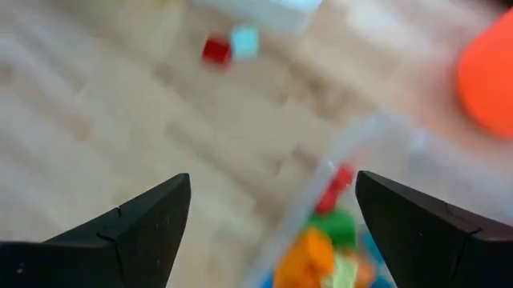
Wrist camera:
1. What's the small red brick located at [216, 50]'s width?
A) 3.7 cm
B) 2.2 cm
A
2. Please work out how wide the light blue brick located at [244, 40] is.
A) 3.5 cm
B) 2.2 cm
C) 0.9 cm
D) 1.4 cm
A
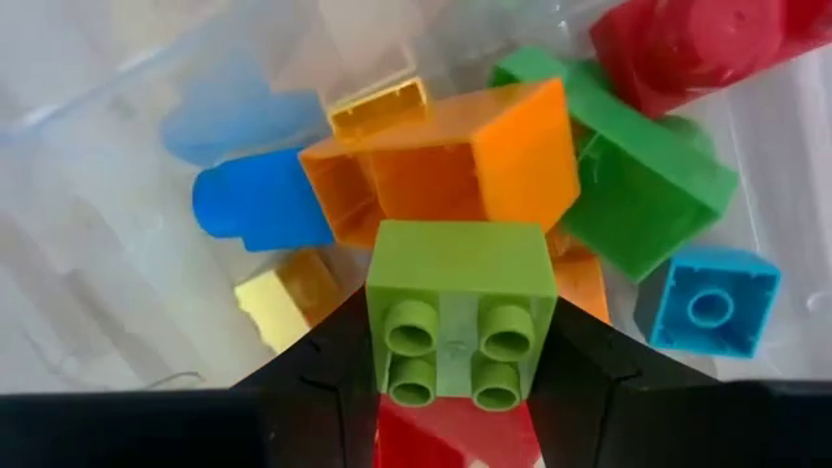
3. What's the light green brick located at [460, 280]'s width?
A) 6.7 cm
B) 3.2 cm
B
